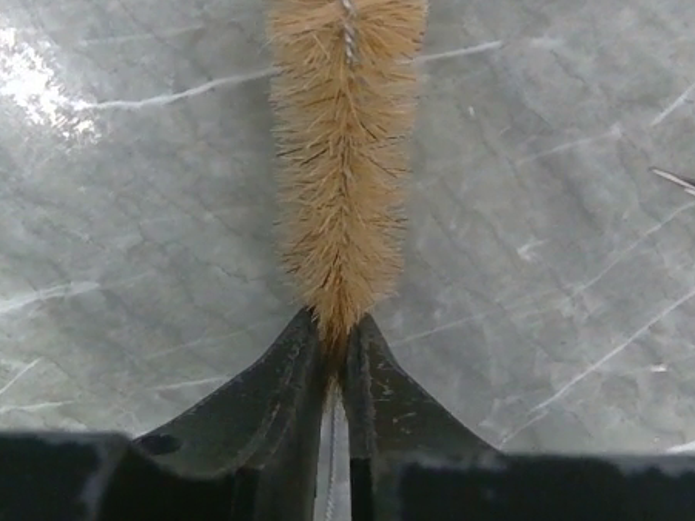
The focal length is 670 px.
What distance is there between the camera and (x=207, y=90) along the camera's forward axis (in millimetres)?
131

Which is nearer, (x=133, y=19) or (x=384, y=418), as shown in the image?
(x=384, y=418)

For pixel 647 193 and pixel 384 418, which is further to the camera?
pixel 647 193

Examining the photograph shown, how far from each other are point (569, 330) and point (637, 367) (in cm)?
2.5

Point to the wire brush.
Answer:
(347, 117)

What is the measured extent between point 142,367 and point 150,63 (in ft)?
0.227

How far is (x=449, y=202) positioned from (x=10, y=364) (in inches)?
4.13

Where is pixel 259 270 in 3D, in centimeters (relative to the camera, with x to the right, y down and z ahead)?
(-1.9, 0.2, 14.9)

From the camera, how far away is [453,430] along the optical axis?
84mm

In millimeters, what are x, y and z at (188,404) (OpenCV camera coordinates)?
(-38, 35, 162)

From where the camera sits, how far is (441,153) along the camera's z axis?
0.143 m

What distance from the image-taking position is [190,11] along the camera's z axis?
12.5cm

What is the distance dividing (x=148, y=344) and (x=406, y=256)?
0.062 meters

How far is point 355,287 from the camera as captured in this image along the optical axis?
13.7 cm

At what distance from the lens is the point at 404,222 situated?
0.486ft

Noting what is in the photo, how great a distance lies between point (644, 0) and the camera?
0.443ft

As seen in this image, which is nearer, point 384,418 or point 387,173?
point 384,418

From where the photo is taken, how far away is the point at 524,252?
0.157 m
